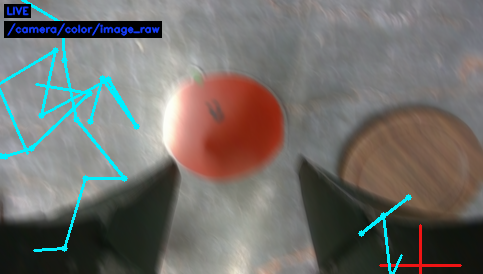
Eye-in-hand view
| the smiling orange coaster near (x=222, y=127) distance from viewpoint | 7 inches |
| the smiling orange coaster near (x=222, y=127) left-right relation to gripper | left |
